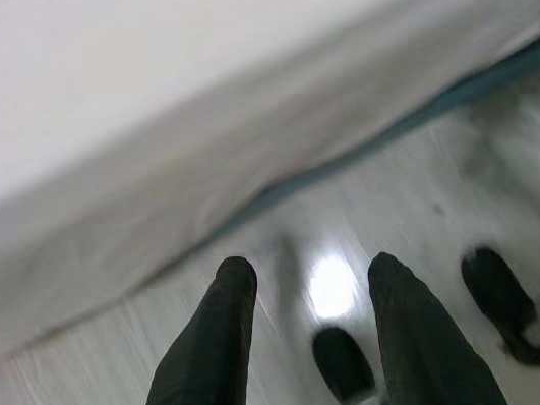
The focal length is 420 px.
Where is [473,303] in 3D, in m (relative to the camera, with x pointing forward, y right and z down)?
(0.603, 0.304, 0.152)

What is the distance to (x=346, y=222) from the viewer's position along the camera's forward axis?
645 mm

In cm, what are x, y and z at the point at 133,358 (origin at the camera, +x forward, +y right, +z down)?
(64.6, -21.4, 24.6)

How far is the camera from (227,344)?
0.230ft

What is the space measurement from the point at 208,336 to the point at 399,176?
0.617 m

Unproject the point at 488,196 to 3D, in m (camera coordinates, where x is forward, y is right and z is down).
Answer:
(0.626, 0.339, -0.009)

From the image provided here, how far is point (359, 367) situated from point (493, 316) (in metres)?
0.210

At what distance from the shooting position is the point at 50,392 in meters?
0.652

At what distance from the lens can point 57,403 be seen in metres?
0.647

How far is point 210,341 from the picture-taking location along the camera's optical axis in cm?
7.0

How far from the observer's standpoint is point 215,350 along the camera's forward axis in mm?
69

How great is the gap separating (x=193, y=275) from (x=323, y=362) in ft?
0.794

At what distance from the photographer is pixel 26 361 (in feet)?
2.188

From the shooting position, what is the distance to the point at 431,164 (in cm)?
64.3

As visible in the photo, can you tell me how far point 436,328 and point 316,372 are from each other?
23.32 inches

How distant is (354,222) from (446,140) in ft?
0.648

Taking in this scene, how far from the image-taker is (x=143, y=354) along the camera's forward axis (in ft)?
2.117

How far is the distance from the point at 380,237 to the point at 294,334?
200 millimetres
